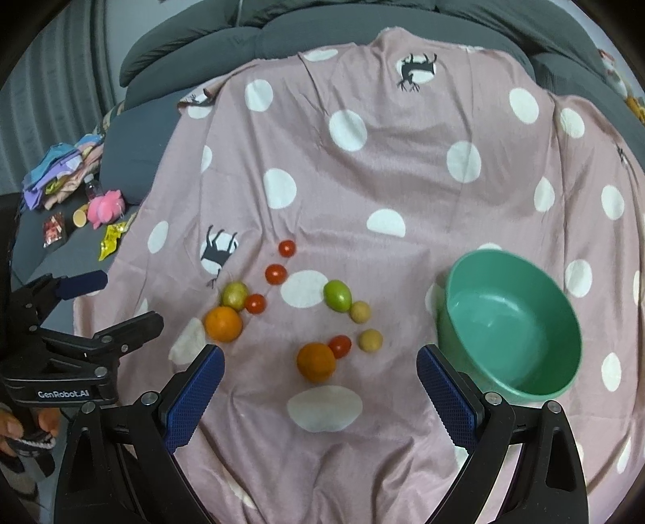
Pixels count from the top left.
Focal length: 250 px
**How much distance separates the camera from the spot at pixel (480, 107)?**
0.270 m

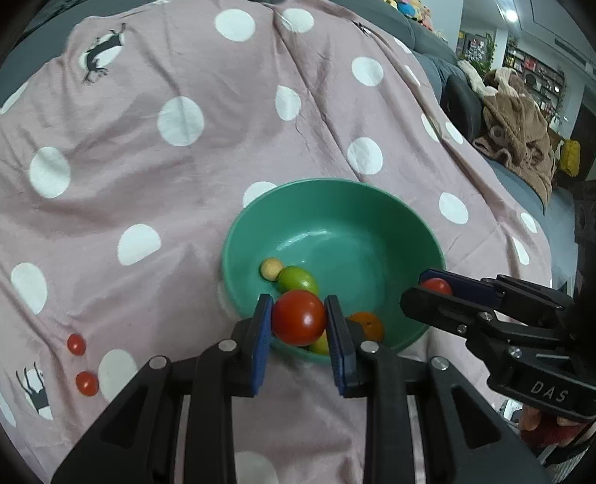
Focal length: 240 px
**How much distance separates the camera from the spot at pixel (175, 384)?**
0.061 m

